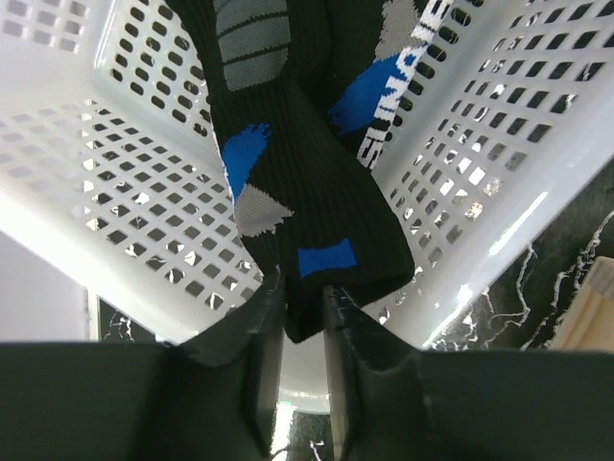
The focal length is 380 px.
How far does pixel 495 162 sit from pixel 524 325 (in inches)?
5.67

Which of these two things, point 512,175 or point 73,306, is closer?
point 512,175

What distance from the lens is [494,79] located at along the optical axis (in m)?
0.163

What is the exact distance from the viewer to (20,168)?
0.537ft

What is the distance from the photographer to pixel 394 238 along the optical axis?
0.462ft

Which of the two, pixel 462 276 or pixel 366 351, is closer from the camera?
pixel 366 351

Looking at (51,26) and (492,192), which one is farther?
(51,26)

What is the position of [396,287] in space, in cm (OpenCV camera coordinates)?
(3.3, 2.0, 14.0)

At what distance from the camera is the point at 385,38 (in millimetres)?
171

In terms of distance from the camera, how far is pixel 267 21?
0.183m

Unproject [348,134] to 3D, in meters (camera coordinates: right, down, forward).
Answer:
(0.020, -0.049, 0.186)

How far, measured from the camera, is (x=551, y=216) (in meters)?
0.111

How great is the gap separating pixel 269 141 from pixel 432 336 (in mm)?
111

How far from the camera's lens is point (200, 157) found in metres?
0.231

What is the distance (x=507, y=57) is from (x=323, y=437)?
277 mm

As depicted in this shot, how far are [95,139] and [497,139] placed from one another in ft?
0.655

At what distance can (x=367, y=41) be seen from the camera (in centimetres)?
17.3

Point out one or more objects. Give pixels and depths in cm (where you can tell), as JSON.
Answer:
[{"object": "white mesh basket", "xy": [115, 211]}, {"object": "black sock", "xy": [288, 144], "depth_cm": 17.3}]
